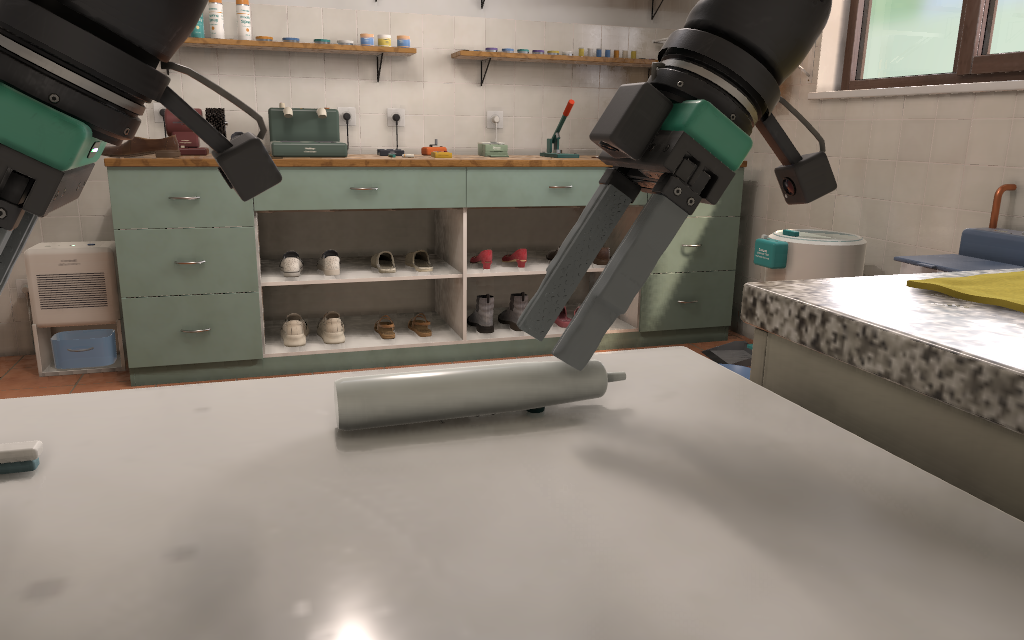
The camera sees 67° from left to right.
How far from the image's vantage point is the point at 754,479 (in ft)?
1.16

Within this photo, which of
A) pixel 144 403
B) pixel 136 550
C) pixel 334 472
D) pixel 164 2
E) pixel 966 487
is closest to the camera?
pixel 136 550

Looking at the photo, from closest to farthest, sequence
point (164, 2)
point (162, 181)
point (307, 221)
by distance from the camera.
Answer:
point (164, 2) → point (162, 181) → point (307, 221)

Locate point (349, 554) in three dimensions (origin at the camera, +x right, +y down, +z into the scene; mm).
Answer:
(-61, 87, 286)

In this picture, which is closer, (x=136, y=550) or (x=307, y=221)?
(x=136, y=550)

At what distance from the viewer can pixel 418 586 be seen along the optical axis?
26.7 cm

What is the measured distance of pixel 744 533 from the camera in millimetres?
306

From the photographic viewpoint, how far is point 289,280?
3.13 meters

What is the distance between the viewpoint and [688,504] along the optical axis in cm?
32.9

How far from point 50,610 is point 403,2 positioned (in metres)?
3.65

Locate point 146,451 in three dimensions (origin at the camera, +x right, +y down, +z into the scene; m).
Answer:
(-0.178, 0.064, 0.373)

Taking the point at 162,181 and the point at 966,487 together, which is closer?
the point at 966,487

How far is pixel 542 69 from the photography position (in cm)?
380.9

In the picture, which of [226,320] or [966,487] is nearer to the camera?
[966,487]

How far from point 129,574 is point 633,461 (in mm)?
219

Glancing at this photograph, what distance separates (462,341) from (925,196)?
1.91 metres

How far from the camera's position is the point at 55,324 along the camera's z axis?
308.3 cm

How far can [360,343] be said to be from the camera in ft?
10.89

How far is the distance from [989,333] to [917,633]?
0.24m

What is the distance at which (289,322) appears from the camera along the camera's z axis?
3.23 m

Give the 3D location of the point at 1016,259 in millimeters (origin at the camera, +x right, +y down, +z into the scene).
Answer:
(1513, -181, 2303)

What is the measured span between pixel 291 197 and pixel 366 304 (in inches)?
35.50

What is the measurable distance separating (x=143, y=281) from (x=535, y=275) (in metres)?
1.90
